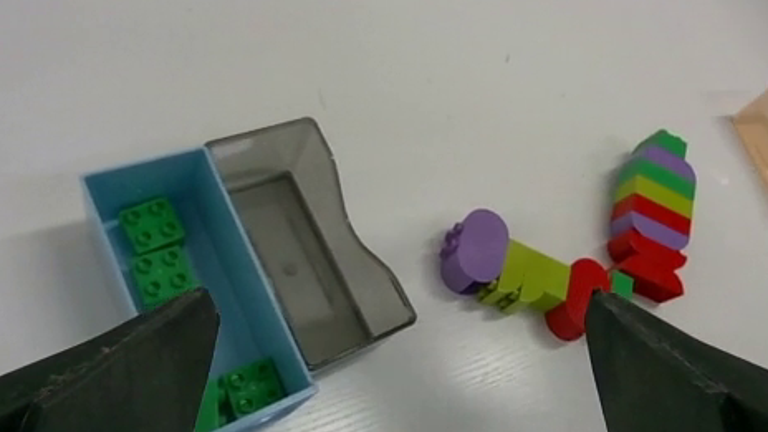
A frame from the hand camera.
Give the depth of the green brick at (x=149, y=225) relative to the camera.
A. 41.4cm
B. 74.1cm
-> A.
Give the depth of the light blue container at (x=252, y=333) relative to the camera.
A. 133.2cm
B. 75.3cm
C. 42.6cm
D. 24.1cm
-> C.
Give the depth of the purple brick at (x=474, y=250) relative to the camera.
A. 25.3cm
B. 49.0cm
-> B.
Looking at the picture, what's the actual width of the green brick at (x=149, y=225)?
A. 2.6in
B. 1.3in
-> B.
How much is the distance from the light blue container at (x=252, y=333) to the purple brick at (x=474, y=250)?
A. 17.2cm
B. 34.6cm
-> A.
